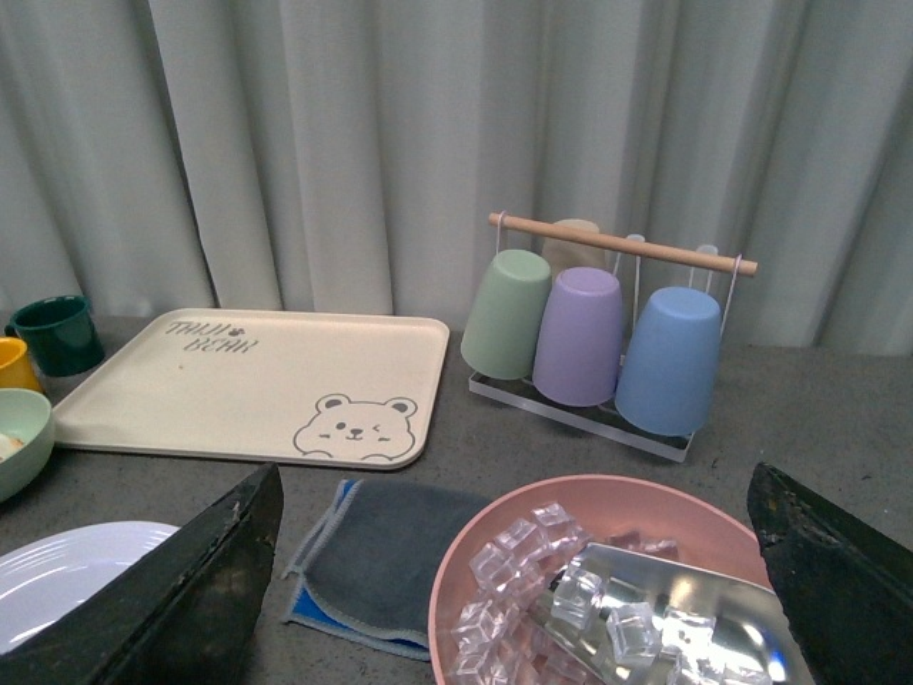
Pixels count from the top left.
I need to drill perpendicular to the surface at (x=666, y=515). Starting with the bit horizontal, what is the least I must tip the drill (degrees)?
around 13 degrees
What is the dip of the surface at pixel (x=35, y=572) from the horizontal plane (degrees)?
around 26 degrees
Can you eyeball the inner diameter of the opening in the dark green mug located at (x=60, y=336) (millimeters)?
around 66mm
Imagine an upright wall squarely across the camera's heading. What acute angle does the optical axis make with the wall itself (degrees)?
around 60 degrees
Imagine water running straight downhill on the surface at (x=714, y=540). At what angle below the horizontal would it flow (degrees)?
around 73 degrees
